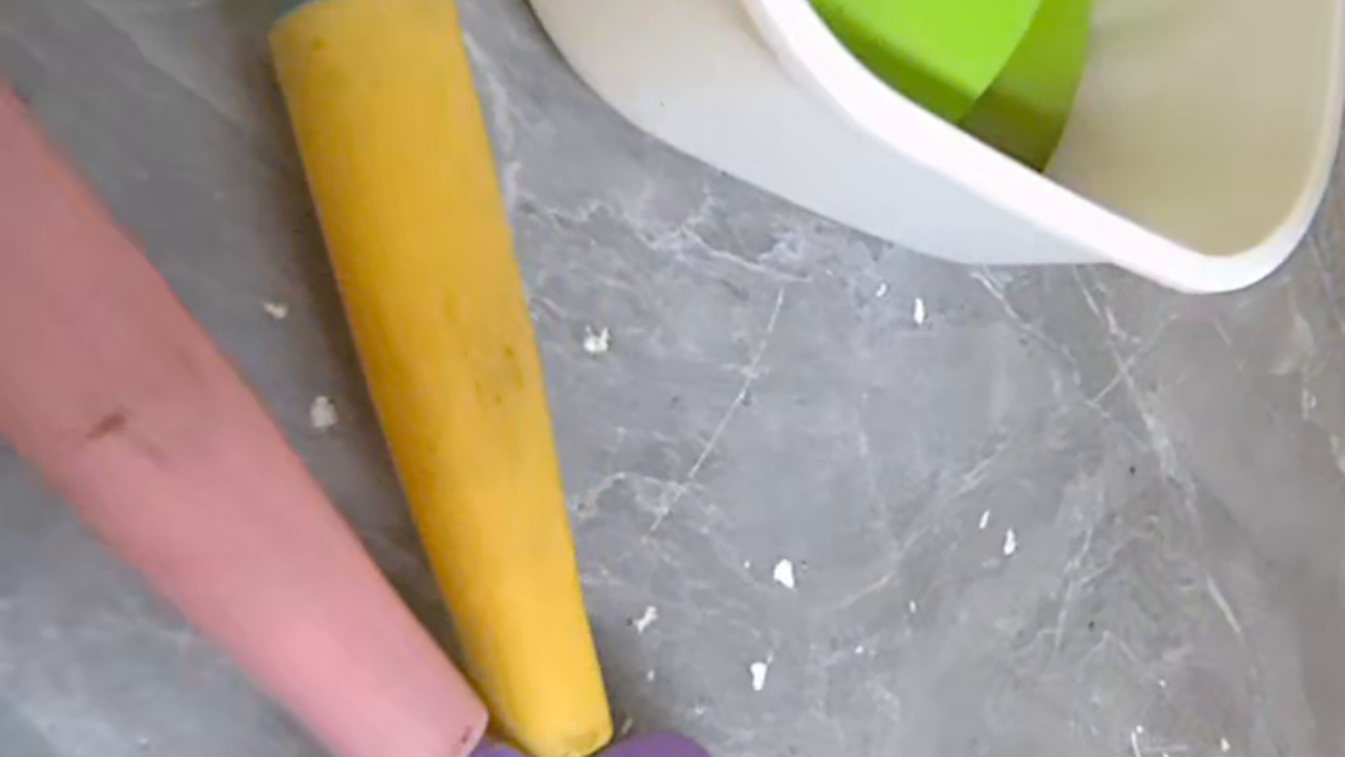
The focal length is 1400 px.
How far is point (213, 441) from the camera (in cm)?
15.8
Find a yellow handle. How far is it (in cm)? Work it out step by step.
Position in the image: (372, 49)
Opposite edges: (373, 396), (534, 352)
Apparent size = sqrt((534 - 373)^2 + (396 - 352)^2) = 167 px
Actual size ≈ 2.2 cm
Distance from the camera = focal length * actual size / apparent size = 1400 * 2.2 / 167 = 18.4 cm
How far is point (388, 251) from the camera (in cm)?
18.2
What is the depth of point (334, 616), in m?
0.165
